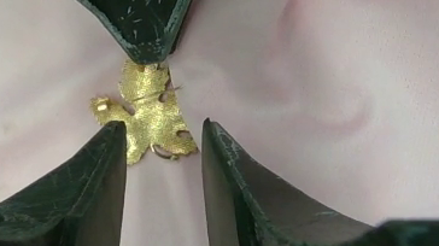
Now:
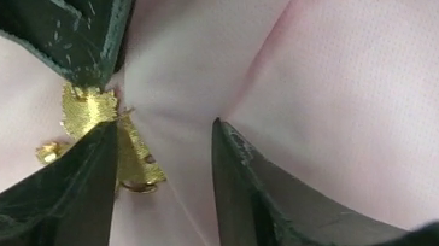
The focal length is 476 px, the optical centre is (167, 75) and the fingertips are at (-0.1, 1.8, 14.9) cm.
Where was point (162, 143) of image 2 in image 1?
[196, 118]
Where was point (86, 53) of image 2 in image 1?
[151, 28]
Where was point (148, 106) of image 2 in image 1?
[190, 84]
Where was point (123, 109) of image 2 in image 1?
[171, 86]
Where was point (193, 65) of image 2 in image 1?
[228, 50]
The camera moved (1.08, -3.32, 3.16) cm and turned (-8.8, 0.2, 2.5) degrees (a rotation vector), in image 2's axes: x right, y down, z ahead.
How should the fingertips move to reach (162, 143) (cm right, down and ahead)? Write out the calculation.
In image 1: (196, 118)
Lens distortion: small
Corrected for the turn = (196, 118) rotated by (8.8, -0.2, -2.5) degrees = (195, 43)
Shift in y = 43 - 143 = -100 px
Pixels from centre = 43 - 75 = -32 px
Depth = (focal length * move down - pixels from centre * move ahead) / shift = (476 * (-3.32) - (-32) * 3.16) / (-100) = (-1580.32 - (-101.12)) / (-100) = -1479.2 / (-100) = 14.8 cm
Right of the camera = (x - centre x) * depth / focal length = (162 - 167) * 14.8 / 476 = -0.2 cm
Down from the camera = (y - centre y) * depth / focal length = (143 - 75) * 14.8 / 476 = 2.1 cm
Offset = (right, down, depth) - fingertips = (-0.2, 2.1, 14.8) - (-0.1, 1.8, 14.9) = (-0.1, 0.3, -0.1) cm
Between the fingers? yes
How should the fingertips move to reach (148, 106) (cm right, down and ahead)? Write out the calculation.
In image 1: (190, 84)
Lens distortion: small
Corrected for the turn = (190, 84) rotated by (8.8, -0.2, -2.5) degrees = (187, 10)
Shift in y = 10 - 106 = -96 px
Pixels from centre = 10 - 75 = -65 px
Depth = (focal length * move down - pixels from centre * move ahead) / shift = (476 * (-3.32) - (-65) * 3.16) / (-96) = (-1580.32 - (-205.4)) / (-96) = -1374.92 / (-96) = 14.3 cm
Right of the camera = (x - centre x) * depth / focal length = (148 - 167) * 14.3 / 476 = -0.6 cm
Down from the camera = (y - centre y) * depth / focal length = (106 - 75) * 14.3 / 476 = 0.9 cm
Offset = (right, down, depth) - fingertips = (-0.6, 0.9, 14.3) - (-0.1, 1.8, 14.9) = (-0.5, -0.9, -0.6) cm
Between the fingers? yes
